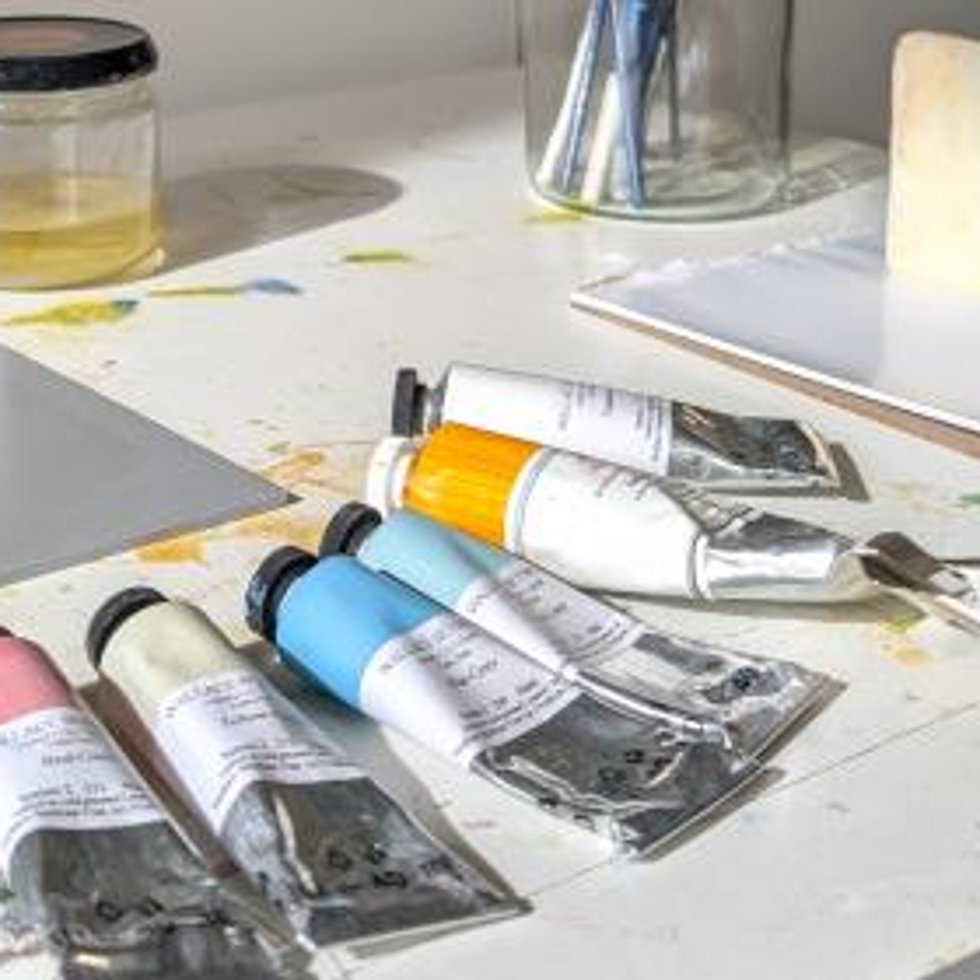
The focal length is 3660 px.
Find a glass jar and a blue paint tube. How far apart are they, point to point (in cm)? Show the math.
Glass jar: pixel (659, 15), depth ≈ 102.9 cm
Blue paint tube: pixel (491, 705), depth ≈ 70.1 cm
Offset in the image plane ≈ 14.7 cm
Depth offset = 102.9 - 70.1 = 32.8 cm
Straight-line distance = sqrt(offset in the image plane^2 + depth offset^2) = sqrt(14.7^2 + 32.8^2) = 35.9 cm
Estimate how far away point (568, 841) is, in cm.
67.1
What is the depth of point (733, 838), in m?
0.670
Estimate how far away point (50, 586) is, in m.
0.758
